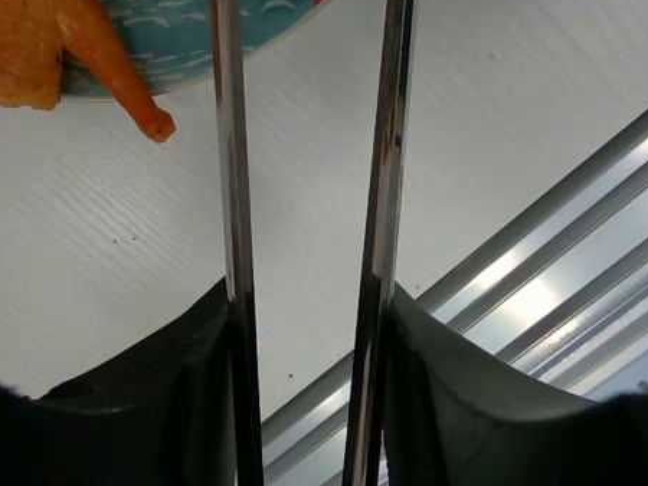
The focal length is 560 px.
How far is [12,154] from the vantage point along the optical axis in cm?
20.5

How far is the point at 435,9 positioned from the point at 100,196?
14.3 cm

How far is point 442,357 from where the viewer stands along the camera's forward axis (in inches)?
3.55

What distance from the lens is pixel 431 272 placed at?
0.791 ft

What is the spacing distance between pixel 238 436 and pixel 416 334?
0.05m

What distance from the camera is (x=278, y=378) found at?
0.862 feet

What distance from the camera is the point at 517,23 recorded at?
0.642 feet

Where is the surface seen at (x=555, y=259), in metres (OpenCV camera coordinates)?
(0.098, 0.007, 0.242)

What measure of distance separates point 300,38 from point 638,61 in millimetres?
124

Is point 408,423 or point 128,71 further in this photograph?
point 128,71

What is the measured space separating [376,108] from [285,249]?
68 millimetres

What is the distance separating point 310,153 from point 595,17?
0.11 metres

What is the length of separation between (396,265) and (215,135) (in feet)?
0.30

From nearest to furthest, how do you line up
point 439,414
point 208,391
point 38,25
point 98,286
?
point 439,414
point 208,391
point 38,25
point 98,286

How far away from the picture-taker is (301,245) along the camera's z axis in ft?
0.76

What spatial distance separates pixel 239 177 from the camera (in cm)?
21.4

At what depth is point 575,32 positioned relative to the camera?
198mm

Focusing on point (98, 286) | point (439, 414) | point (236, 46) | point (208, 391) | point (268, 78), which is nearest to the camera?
point (439, 414)

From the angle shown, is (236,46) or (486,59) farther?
(486,59)

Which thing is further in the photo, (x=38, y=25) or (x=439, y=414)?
(x=38, y=25)

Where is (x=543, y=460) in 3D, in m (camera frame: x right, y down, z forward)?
(0.018, 0.018, 0.047)

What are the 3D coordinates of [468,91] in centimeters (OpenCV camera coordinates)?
(5.3, -5.6, 20.6)

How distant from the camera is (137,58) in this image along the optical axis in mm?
172
